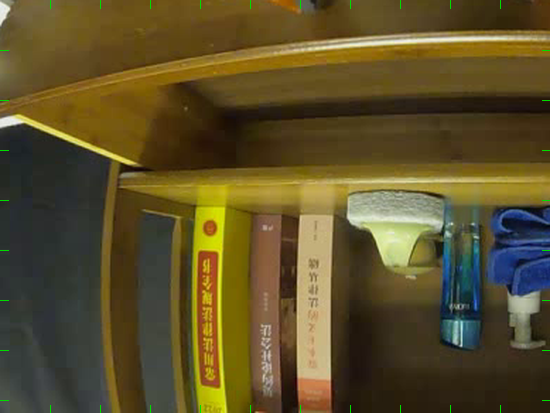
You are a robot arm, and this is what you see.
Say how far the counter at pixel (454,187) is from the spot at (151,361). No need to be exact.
41 inches
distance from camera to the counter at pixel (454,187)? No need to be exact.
12 inches
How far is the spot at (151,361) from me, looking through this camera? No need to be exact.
44 inches
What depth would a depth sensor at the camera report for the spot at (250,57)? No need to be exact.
6 inches
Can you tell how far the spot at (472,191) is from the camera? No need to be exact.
13 inches
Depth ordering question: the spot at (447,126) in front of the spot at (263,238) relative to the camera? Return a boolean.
true
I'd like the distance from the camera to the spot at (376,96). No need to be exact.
18 inches
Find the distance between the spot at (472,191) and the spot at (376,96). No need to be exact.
7 inches
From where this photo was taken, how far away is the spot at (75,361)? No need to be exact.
49 inches
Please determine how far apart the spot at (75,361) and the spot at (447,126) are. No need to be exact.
51 inches
